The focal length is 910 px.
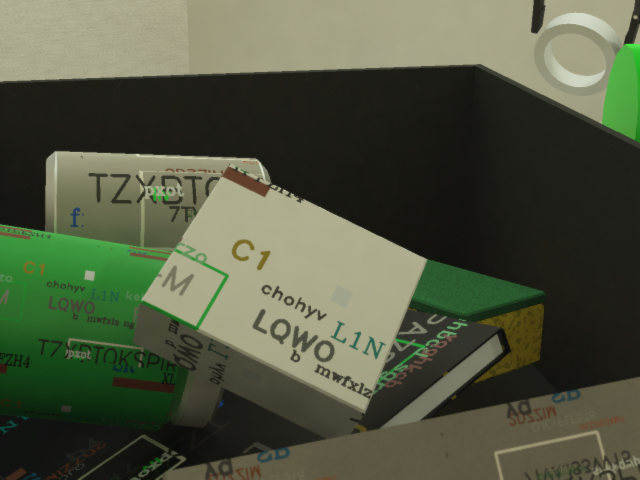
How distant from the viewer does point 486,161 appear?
632 mm

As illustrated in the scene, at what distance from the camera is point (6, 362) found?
32.2 cm

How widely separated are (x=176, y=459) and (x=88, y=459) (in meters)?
0.050

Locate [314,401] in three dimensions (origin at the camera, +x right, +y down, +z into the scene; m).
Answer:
(-0.002, 0.055, 0.309)

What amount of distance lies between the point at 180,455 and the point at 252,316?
0.274 feet

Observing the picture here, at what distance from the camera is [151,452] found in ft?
1.221

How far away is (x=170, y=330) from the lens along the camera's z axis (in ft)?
1.020

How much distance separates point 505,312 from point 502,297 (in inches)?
0.47

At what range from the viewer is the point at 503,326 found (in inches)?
18.55

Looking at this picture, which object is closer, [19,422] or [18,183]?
[19,422]

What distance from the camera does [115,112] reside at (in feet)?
1.930

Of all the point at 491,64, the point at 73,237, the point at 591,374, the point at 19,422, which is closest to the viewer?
the point at 73,237

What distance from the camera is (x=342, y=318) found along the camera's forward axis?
1.052 feet

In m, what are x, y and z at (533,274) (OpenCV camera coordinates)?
(0.135, 0.022, 0.576)

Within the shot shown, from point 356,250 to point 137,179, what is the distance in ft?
0.484

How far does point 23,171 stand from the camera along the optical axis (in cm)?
58.8

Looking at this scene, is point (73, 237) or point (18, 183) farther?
point (18, 183)

